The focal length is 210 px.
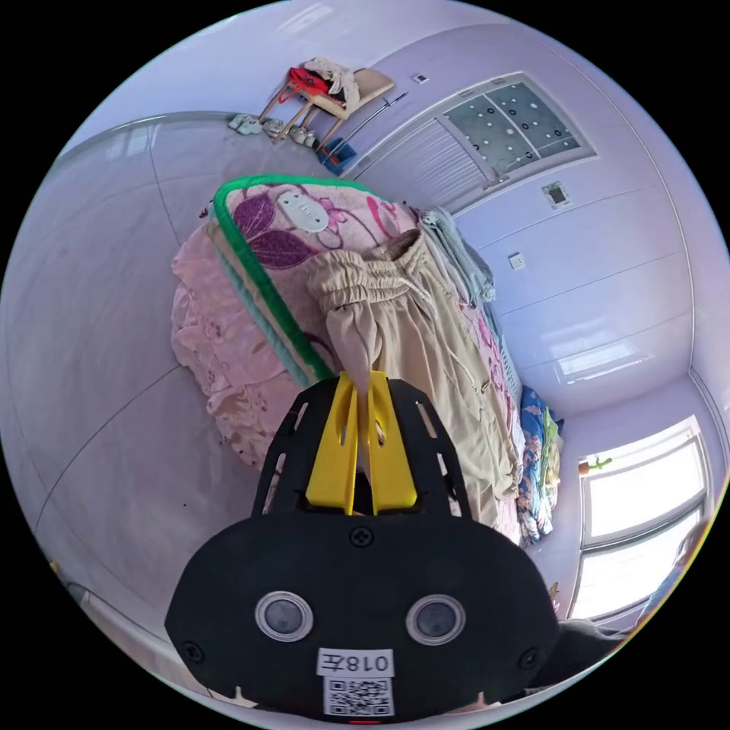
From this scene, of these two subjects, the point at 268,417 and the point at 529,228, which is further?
the point at 529,228

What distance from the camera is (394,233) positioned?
1.401 ft

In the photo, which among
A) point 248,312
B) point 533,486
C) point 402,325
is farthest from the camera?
point 533,486

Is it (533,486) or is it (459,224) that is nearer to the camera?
(533,486)

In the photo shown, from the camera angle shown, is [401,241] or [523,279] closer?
[401,241]

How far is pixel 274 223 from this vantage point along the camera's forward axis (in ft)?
0.685

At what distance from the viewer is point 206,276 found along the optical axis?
0.244 meters

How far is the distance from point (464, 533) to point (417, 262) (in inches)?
18.45

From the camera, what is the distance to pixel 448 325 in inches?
18.55

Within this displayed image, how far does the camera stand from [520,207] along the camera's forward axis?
1.111m

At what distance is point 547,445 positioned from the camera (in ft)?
4.265

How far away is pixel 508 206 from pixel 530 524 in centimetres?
234.3

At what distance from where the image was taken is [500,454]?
757 millimetres

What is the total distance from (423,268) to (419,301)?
0.140m

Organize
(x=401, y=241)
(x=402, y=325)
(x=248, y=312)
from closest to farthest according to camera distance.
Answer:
(x=248, y=312)
(x=402, y=325)
(x=401, y=241)

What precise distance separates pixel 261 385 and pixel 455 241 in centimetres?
70.8

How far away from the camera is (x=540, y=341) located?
158.8cm

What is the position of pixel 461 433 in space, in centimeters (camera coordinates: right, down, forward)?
(18.3, 12.0, 38.0)

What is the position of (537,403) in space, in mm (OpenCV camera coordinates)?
(1564, 292, 1588)

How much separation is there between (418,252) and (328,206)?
221mm

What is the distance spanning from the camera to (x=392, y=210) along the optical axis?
47.3cm

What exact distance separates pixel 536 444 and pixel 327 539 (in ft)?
5.968

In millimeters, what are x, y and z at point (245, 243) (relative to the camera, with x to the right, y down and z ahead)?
(-139, -146, 195)
